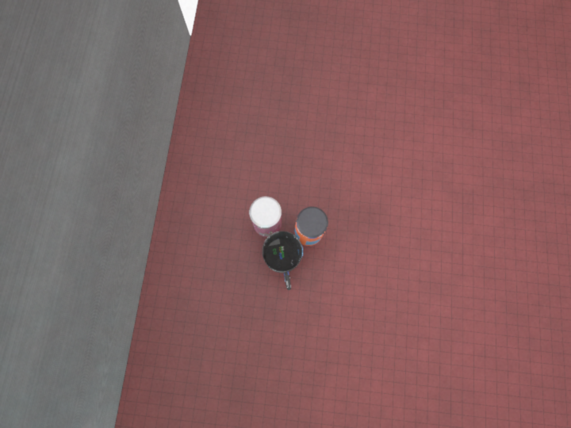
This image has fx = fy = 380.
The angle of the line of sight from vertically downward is 13°.
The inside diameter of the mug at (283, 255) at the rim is 0.085 metres.
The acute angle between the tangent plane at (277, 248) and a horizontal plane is 0°.
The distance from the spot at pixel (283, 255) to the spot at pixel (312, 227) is 0.137 metres.
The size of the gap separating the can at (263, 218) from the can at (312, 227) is 0.033 metres.
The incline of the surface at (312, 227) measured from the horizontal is 0°.
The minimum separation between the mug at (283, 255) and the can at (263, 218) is 0.007 metres.
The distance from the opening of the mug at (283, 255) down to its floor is 0.069 metres.
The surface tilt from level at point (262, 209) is 0°.
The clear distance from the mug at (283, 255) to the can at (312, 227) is 0.006 metres.
